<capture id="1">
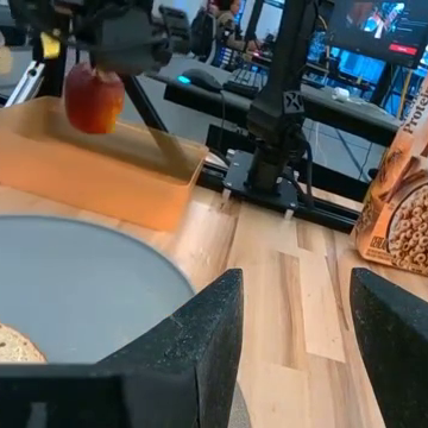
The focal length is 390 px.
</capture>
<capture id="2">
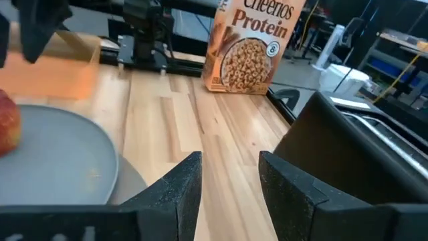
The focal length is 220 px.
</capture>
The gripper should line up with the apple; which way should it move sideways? left
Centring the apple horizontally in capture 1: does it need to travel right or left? right
